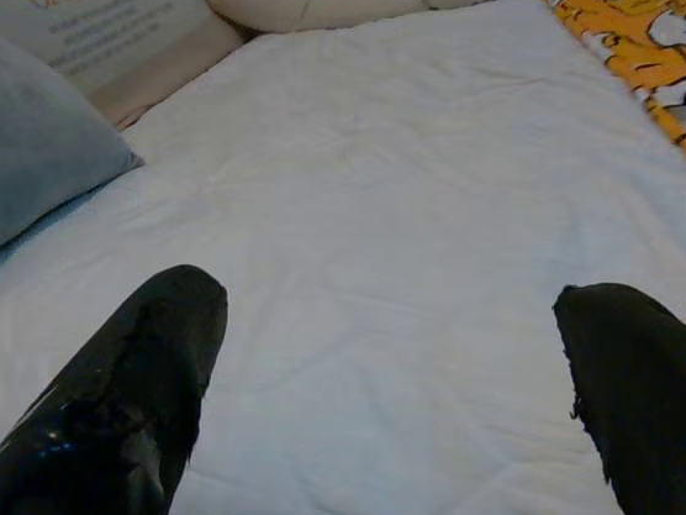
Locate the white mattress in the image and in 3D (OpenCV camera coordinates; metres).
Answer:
[379,179], at (0.037, -0.078, 0.502)

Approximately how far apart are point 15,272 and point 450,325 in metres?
0.42

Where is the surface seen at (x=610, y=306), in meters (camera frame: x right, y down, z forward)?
(0.047, 0.009, 0.086)

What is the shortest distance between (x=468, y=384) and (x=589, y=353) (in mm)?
206

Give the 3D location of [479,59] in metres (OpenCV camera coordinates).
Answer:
(0.206, -0.298, 0.741)

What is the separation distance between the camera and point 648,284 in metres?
0.32

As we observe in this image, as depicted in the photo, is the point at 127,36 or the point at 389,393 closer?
the point at 389,393

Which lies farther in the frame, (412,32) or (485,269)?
(412,32)

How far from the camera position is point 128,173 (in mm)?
635

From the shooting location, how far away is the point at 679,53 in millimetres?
589

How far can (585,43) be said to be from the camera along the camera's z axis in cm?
69.8

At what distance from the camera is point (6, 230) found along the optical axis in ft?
1.68

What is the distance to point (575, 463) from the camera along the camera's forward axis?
24.6 centimetres

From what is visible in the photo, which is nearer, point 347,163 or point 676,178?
point 676,178

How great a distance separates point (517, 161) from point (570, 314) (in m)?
0.41

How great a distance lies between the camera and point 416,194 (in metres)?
0.47

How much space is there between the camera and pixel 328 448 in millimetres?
281

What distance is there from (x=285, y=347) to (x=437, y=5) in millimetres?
963
